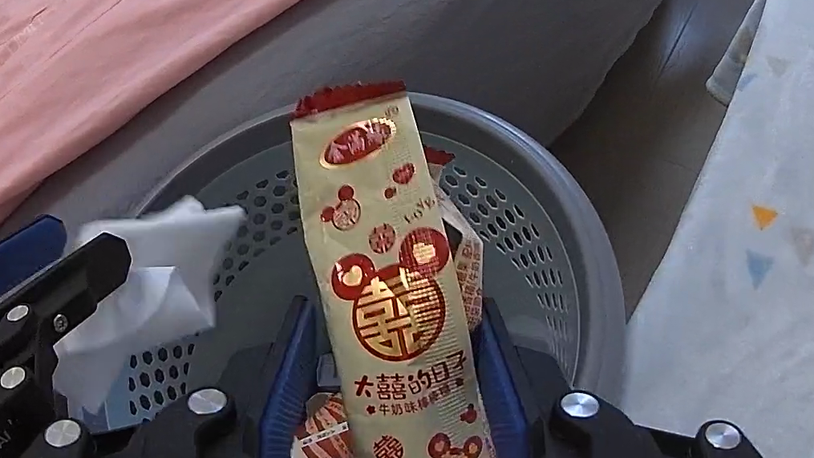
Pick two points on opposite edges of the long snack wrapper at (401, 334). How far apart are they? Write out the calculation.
Real size ≈ 3.1 cm
Opposite edges: (334, 353), (466, 317)
Size in the image = sqrt((466 - 334)^2 + (353 - 317)^2) = 137 px
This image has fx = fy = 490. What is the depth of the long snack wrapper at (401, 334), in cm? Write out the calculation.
Distance = focal length * real size / size in the image = 490 * 3.1 / 137 = 11.1 cm
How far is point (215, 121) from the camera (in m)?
0.30
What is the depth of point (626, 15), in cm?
58.6
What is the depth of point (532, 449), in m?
0.07
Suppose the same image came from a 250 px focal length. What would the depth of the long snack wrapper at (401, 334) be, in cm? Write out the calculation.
Distance = focal length * real size / size in the image = 250 * 3.1 / 137 = 5.7 cm
